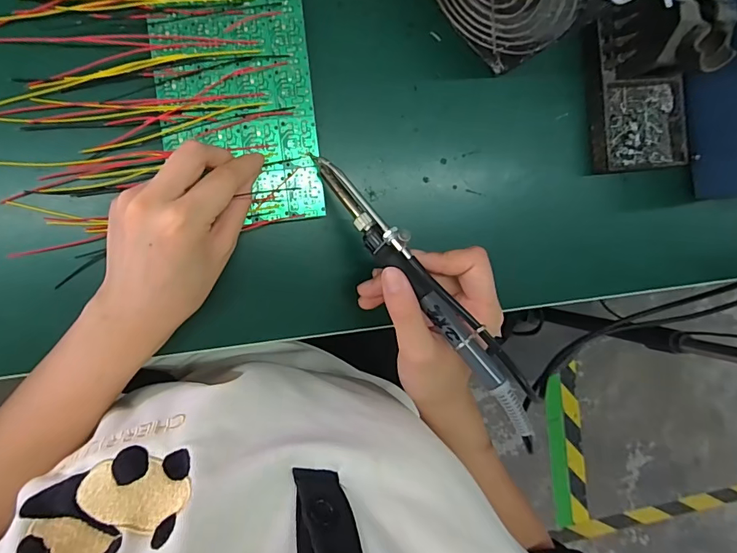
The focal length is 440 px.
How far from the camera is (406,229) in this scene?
1.101ft

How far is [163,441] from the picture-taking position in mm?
207

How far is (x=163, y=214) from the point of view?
213 mm

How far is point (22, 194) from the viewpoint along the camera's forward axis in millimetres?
256

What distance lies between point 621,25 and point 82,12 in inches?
14.90

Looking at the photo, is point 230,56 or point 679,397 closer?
point 230,56

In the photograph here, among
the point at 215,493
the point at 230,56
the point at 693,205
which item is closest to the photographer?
the point at 215,493

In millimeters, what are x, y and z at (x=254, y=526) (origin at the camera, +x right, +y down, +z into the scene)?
(-49, 102, 187)

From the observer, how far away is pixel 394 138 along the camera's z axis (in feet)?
1.069

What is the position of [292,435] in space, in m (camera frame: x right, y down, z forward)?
(-0.041, 0.080, 0.230)

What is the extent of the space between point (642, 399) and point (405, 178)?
1366mm

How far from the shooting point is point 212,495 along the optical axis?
7.30 inches

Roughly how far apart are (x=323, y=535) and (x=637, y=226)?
0.359m

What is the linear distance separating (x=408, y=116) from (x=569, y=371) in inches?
46.28

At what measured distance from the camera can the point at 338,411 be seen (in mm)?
262

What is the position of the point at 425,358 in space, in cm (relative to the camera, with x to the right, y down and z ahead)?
(3.2, 4.8, 27.6)

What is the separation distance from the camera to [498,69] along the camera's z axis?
0.331m

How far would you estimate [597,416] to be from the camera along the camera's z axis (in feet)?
4.409

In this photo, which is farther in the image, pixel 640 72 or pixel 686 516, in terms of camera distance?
pixel 686 516

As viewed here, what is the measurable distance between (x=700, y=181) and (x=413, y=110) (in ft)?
0.819

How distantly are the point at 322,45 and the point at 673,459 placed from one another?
1583 mm

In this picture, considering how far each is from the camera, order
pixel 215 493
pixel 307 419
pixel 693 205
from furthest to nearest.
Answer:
pixel 693 205, pixel 307 419, pixel 215 493
